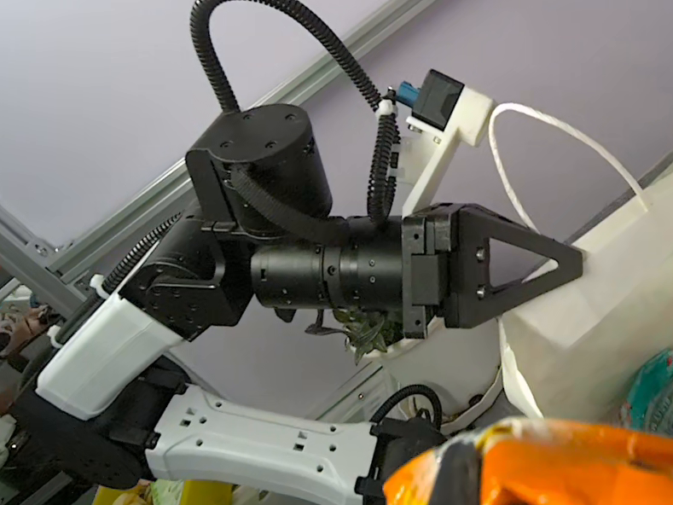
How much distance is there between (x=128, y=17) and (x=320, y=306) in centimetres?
45.5

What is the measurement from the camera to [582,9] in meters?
0.681

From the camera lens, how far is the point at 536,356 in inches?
14.46

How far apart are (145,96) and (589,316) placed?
0.565 meters

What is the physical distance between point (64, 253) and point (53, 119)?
0.482 feet

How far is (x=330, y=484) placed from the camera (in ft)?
1.801

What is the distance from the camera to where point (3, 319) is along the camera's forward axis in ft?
3.064

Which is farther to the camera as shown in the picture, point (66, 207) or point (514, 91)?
point (66, 207)

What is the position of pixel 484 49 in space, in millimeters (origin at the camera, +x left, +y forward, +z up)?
(-191, 700, 246)

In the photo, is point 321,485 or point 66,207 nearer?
point 321,485

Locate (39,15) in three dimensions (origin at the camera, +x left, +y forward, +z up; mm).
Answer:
(308, 675, 243)

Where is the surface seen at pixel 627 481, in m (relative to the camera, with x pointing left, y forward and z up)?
(-0.041, 0.079, -0.030)

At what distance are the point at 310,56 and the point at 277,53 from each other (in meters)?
0.038

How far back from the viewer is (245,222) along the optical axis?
1.233 ft

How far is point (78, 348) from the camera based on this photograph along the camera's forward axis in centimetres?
51.5

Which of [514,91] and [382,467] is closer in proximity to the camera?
[382,467]

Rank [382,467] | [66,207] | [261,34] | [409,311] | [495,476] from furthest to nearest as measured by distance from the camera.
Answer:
[66,207] > [261,34] > [382,467] > [409,311] > [495,476]

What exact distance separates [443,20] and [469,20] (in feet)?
0.110

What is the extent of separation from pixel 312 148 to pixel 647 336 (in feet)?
0.860

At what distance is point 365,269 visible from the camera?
0.365 m

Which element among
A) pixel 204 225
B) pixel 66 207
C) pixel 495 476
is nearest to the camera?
pixel 495 476

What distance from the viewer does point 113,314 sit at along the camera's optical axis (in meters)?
0.463

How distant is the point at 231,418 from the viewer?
589mm
